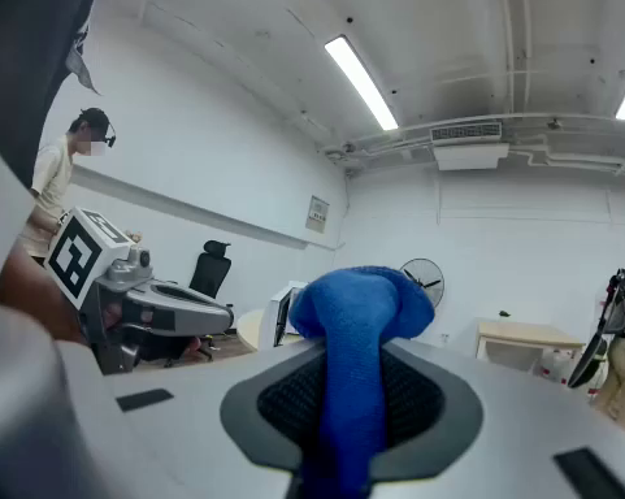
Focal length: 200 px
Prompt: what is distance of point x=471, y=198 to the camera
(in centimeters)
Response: 218.3 centimeters

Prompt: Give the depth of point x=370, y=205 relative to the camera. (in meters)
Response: 3.360 meters

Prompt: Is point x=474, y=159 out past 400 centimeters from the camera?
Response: nope

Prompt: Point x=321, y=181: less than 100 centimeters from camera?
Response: nope

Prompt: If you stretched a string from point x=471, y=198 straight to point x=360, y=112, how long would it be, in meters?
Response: 2.045 meters

